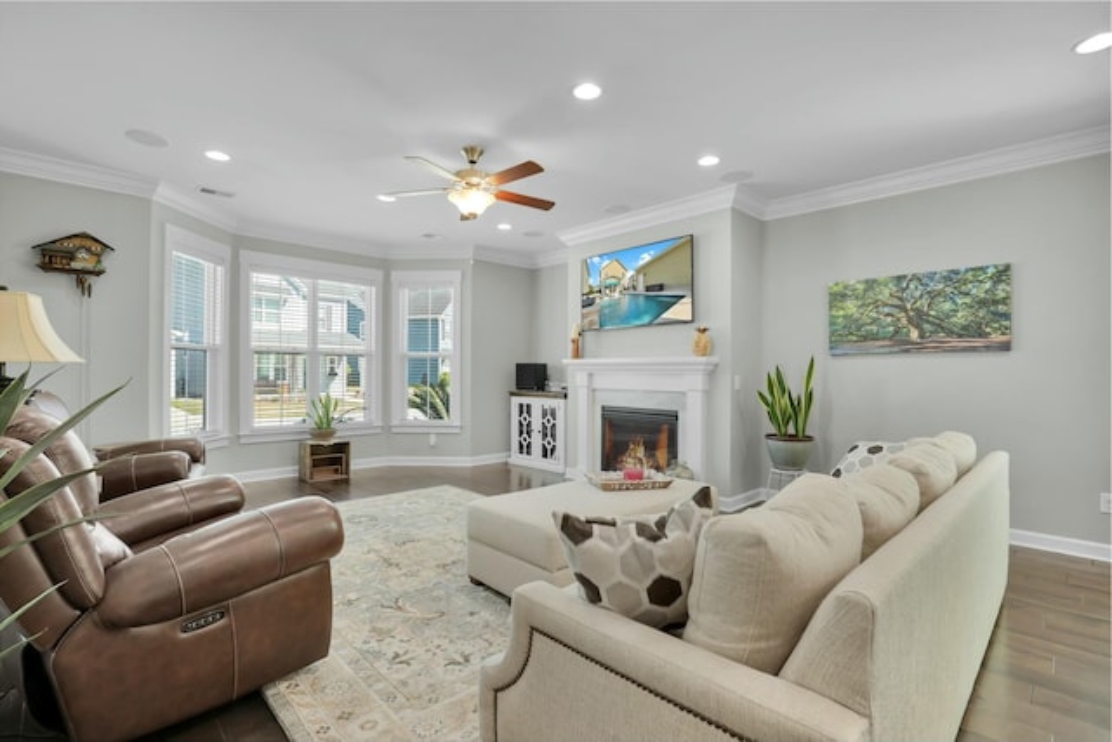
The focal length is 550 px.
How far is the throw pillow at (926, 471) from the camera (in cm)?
179.7
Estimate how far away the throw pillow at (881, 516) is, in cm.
141.9
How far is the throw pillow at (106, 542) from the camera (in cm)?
162.1
